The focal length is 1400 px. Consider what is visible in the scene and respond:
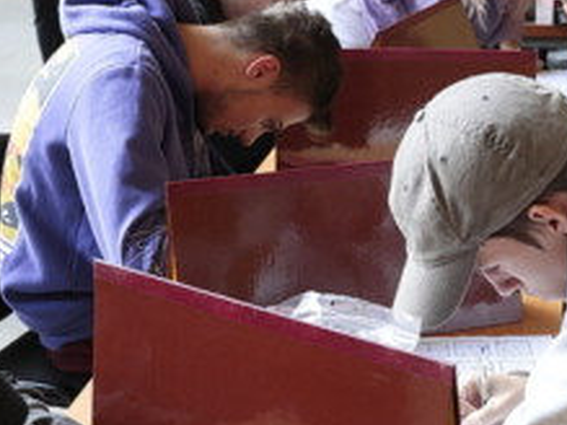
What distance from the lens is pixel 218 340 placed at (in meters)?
1.54

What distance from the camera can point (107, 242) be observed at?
215cm

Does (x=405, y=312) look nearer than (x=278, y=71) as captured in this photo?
Yes

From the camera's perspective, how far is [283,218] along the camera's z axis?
2.12 m

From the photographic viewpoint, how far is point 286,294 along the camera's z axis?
217 cm

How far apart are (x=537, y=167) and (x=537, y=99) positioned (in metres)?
0.09

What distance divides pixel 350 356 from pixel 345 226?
76cm

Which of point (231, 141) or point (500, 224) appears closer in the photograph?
point (500, 224)

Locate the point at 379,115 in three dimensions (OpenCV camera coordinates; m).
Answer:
(0.19, -0.19, 2.78)

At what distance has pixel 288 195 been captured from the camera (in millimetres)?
2109

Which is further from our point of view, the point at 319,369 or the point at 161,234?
the point at 161,234

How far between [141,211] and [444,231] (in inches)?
24.5

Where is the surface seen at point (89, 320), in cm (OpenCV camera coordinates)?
(-33, 19, 241)

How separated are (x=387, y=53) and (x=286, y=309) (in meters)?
0.78

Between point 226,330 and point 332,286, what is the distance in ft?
2.29

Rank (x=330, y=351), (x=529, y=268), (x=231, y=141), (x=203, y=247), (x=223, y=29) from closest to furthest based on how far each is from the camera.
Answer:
(x=330, y=351) → (x=529, y=268) → (x=203, y=247) → (x=223, y=29) → (x=231, y=141)

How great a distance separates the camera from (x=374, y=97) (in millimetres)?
2765

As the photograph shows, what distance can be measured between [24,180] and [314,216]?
0.52 metres

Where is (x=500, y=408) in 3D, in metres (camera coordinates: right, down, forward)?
(0.28, 0.25, 1.81)

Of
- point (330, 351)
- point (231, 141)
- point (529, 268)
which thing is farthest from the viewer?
point (231, 141)

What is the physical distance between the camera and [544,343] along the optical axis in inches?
86.4

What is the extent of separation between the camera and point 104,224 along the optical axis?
7.03 ft

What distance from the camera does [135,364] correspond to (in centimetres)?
166
